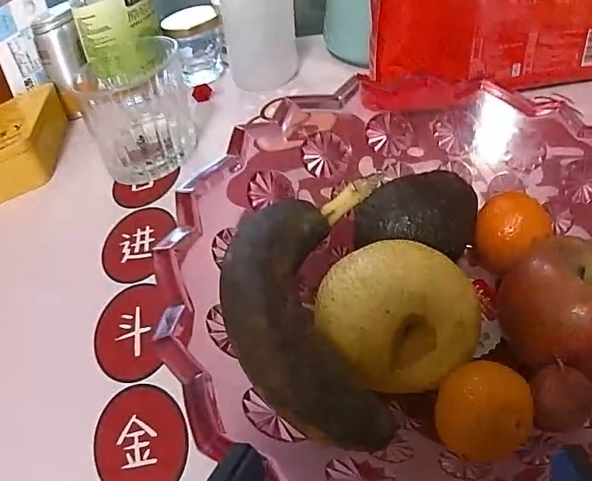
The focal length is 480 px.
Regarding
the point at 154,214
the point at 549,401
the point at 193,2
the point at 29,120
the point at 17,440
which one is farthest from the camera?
the point at 193,2

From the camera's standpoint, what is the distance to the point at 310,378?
170 millimetres

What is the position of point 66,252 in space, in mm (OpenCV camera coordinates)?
(-165, 2, 314)

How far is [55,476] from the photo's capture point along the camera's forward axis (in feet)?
0.69

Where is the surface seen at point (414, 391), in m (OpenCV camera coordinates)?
(0.049, 0.063, 0.190)

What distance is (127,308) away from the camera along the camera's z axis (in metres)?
0.27

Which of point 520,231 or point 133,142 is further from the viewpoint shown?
point 133,142

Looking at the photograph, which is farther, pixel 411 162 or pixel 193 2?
pixel 193 2

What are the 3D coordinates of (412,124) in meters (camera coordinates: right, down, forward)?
(0.069, -0.073, 0.283)

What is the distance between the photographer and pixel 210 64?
42.0 cm

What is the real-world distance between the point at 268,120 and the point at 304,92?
0.16 m

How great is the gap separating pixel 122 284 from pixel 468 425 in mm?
219

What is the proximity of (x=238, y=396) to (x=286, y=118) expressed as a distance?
163 millimetres

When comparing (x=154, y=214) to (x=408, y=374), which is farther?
(x=154, y=214)

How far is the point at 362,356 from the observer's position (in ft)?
0.59

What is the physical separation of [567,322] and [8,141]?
16.33 inches

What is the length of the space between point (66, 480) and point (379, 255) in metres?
0.20

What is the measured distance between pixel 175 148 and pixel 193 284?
0.19m

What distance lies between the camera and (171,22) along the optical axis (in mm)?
403

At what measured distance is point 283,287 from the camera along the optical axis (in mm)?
193

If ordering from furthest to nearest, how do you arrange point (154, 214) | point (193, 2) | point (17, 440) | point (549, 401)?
point (193, 2), point (154, 214), point (17, 440), point (549, 401)

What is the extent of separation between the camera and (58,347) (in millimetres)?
262

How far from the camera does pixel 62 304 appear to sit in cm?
28.3
